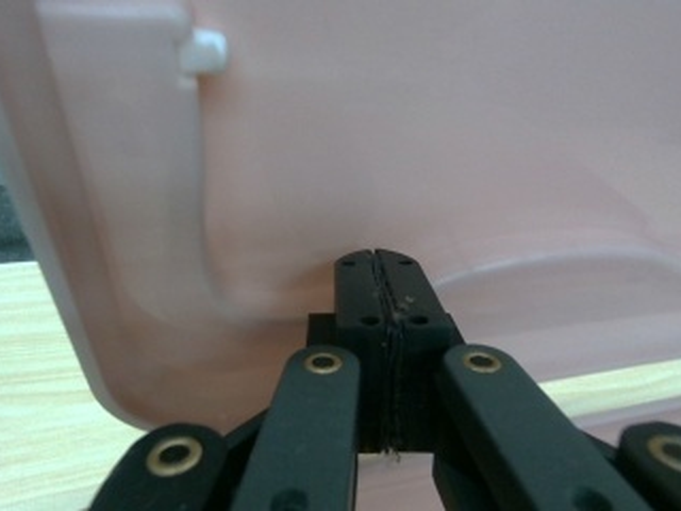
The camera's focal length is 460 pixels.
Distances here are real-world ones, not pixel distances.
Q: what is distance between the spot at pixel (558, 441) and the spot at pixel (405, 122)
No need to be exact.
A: 0.08m
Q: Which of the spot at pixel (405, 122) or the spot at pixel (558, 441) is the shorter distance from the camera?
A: The spot at pixel (558, 441)
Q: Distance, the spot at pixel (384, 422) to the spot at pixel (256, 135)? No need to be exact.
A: 0.06m
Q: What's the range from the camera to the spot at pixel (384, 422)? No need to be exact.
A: 0.08m
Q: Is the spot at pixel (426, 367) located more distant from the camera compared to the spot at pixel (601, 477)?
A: Yep
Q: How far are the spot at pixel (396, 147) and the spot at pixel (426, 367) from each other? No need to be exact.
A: 0.06m
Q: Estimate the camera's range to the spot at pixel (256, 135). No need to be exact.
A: 0.10m
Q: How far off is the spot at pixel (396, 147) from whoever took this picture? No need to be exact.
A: 0.11m
